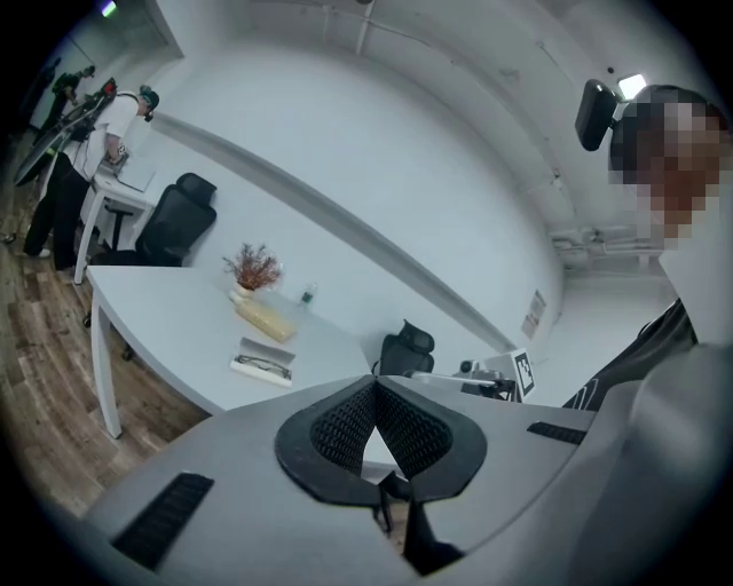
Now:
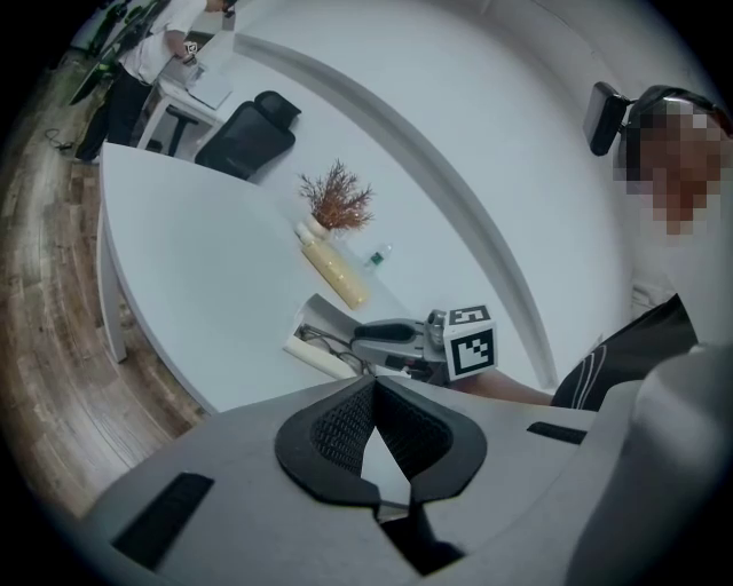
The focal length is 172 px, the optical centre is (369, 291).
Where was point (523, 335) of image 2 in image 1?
[459, 317]
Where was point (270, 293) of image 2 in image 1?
[218, 343]
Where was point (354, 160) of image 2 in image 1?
[270, 223]
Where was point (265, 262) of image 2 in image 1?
[211, 326]
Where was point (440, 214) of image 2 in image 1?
[347, 246]
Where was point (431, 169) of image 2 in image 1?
[331, 213]
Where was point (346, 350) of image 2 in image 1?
[273, 367]
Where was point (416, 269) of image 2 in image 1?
[342, 296]
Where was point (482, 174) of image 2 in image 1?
[370, 205]
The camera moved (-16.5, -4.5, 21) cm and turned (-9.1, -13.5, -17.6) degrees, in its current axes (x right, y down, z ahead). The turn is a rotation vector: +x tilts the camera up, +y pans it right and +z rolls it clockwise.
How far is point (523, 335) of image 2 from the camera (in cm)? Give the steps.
Match in image 1: (459, 317)
Lens distortion: too large to triangulate
Depth by eye ≈ 112.5 cm
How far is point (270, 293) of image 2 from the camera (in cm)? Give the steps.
Match in image 1: (218, 343)
Lens distortion: too large to triangulate
Depth by eye ≈ 25.6 cm
